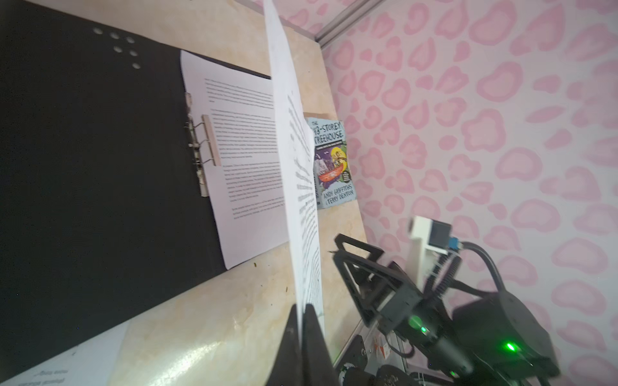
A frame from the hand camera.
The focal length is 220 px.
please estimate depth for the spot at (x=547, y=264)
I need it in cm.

47

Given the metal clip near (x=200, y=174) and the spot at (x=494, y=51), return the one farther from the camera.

spot at (x=494, y=51)

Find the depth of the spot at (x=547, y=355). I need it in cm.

21

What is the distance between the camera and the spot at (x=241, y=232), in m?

0.34

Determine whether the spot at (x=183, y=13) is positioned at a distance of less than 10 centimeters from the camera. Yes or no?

No

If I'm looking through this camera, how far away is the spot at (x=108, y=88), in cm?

24

